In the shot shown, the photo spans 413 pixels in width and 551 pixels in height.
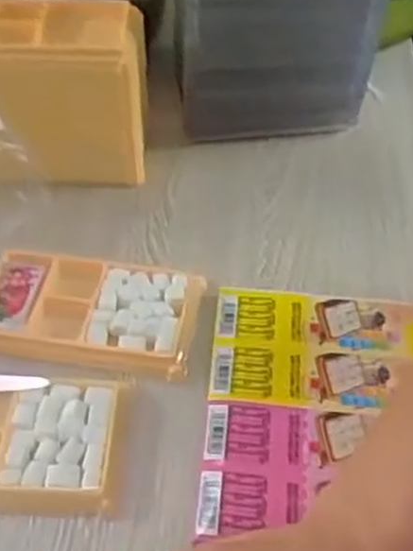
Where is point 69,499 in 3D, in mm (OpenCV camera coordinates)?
(-69, 113, 349)

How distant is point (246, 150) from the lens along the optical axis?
567mm

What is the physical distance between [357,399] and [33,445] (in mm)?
181

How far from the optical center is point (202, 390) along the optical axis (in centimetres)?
40.1

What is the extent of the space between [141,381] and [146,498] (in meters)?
0.072

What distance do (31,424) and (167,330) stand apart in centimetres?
9.7

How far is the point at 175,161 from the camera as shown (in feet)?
1.839

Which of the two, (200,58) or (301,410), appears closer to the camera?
(301,410)

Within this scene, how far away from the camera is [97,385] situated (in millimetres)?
390

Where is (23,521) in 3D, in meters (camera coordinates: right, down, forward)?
(-0.093, 0.125, 0.350)

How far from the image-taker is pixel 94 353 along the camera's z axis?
409 millimetres

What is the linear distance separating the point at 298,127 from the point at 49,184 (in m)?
0.202

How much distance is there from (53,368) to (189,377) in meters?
0.082

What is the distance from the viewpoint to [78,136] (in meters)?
0.497

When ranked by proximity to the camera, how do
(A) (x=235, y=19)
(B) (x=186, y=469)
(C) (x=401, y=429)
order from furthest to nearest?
(A) (x=235, y=19) > (B) (x=186, y=469) > (C) (x=401, y=429)

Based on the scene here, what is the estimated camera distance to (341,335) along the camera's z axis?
0.426 m

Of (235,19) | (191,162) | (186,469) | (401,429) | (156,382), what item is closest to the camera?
(401,429)

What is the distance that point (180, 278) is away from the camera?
1.456 ft

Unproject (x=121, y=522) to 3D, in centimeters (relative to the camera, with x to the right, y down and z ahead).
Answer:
(-4.3, 12.5, 34.8)

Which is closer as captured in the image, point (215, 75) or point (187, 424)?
point (187, 424)

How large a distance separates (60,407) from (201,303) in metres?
0.113

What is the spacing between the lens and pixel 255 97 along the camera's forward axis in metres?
0.534

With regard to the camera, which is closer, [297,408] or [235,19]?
[297,408]
